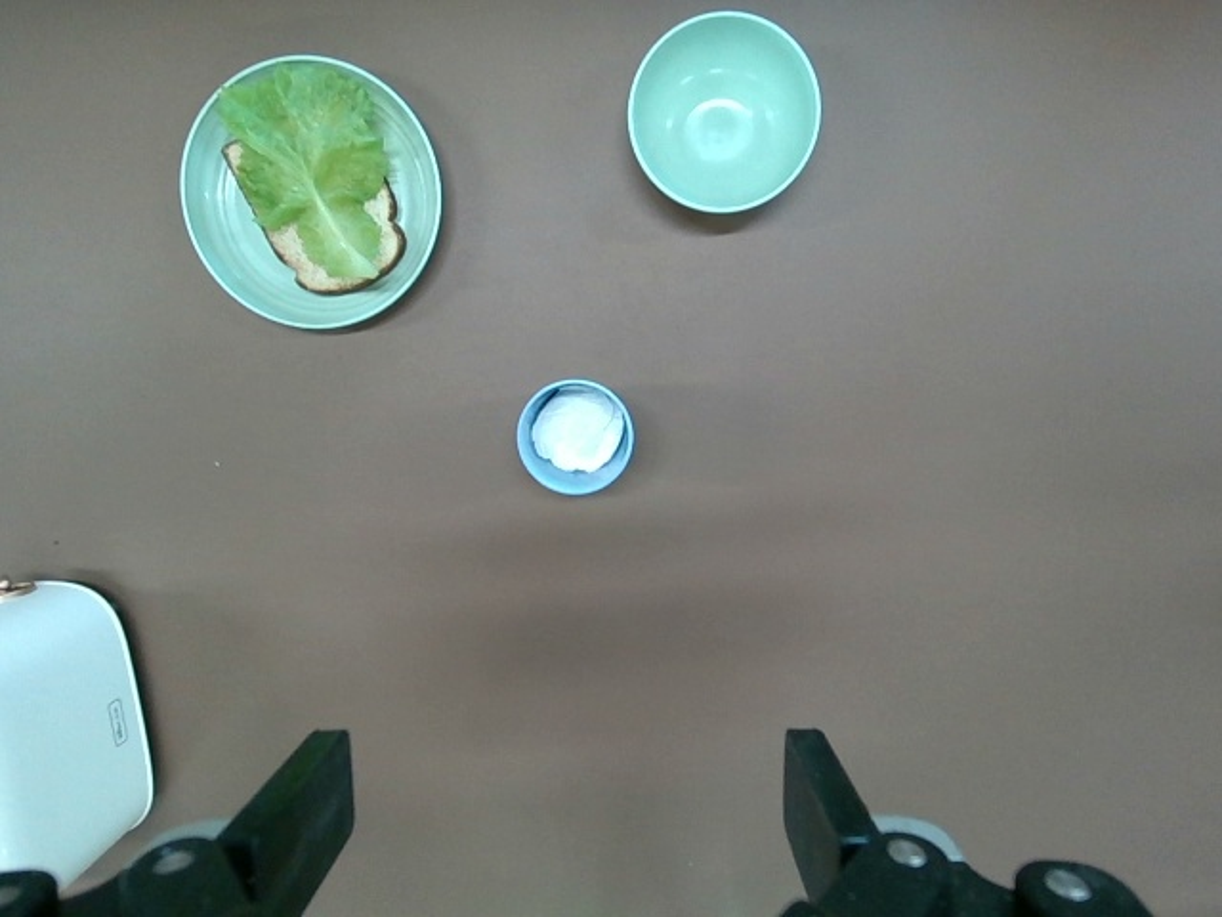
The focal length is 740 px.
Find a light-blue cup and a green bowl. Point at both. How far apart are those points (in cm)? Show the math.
Light-blue cup: at (566, 482), depth ≈ 55.7 cm
Green bowl: at (722, 100), depth ≈ 55.2 cm
Difference in the image plane ≈ 31.0 cm
Depth difference = 55.7 - 55.2 = 0.5 cm
Total distance = √(difference in the image plane² + depth difference²) = √(31.0² + 0.5²) = 31.0 cm
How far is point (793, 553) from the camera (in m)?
0.62
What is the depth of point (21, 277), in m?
0.60
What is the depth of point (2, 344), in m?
0.60
